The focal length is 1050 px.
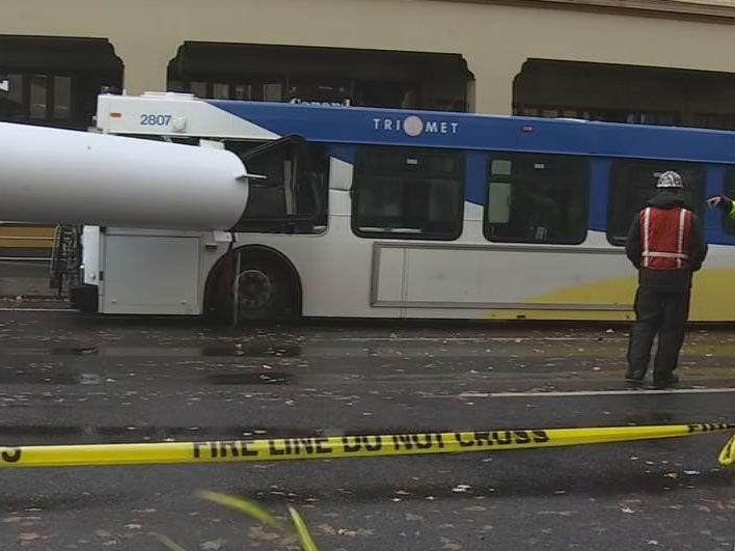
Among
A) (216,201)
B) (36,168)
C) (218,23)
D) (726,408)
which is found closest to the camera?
(726,408)

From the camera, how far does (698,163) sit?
47.3 feet

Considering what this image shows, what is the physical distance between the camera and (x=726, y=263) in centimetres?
1473

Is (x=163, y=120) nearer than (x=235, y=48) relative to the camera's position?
Yes

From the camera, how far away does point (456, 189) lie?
44.8 ft

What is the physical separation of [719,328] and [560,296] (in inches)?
115

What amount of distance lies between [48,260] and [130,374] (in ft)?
42.6

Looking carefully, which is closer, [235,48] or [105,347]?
[105,347]

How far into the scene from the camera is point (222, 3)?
18.9 meters

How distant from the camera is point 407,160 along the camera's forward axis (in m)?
13.5

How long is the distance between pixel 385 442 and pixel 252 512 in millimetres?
1852

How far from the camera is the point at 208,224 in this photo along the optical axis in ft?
39.1

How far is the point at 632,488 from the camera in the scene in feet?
19.8

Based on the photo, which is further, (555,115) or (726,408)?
(555,115)

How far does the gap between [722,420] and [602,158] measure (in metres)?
6.79

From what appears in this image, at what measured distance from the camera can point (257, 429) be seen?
280 inches

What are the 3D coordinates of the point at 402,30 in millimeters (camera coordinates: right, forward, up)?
(653, 19632, 4618)

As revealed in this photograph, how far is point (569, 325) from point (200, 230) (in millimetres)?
5772

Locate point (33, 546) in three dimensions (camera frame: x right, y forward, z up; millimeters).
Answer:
(-1487, 4647, -1206)

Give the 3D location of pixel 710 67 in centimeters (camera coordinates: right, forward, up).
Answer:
(697, 2135, 422)

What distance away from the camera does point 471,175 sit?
539 inches

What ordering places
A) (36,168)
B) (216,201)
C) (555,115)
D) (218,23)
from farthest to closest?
(555,115) → (218,23) → (216,201) → (36,168)

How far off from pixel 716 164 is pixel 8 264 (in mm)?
14005
